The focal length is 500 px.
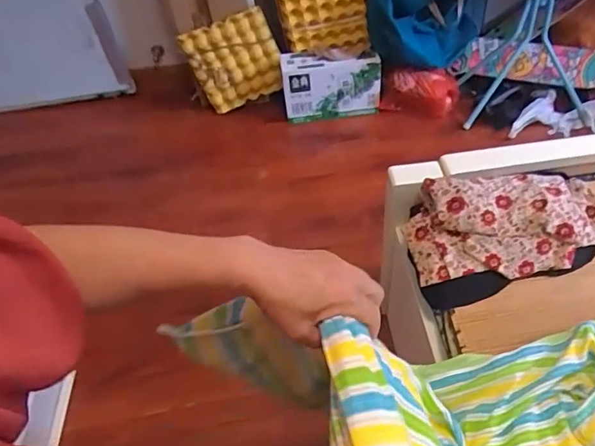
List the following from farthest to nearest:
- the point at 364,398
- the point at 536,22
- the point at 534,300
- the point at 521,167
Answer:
1. the point at 536,22
2. the point at 521,167
3. the point at 534,300
4. the point at 364,398

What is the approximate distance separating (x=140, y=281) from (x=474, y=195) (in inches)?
22.37

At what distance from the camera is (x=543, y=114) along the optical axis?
159.8 cm

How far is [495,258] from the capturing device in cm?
78.3

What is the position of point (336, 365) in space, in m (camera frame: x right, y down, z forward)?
(0.034, 0.117, 0.410)

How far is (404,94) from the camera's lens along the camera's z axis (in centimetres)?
166.6

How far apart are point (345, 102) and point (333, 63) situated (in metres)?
0.139

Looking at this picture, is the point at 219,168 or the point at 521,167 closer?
the point at 521,167

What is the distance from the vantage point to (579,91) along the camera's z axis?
161.4 centimetres

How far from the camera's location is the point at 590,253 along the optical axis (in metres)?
0.802

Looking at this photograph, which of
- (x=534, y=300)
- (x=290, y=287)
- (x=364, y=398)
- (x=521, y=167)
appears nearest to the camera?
(x=364, y=398)

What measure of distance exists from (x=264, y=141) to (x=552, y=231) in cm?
112.7

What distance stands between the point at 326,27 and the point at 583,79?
0.899 m

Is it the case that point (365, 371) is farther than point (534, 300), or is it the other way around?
point (534, 300)

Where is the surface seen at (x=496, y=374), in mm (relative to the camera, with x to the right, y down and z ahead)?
(273, 206, 652)

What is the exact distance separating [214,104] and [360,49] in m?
0.551

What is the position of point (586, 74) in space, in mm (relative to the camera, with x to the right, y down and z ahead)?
(994, -511, 1581)

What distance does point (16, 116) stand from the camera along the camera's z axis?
201.7 centimetres

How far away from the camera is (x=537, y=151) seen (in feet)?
2.885

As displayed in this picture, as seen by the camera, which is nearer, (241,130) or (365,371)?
(365,371)

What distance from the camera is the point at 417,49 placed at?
1608 mm

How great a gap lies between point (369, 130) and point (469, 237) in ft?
3.348

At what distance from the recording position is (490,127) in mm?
1613
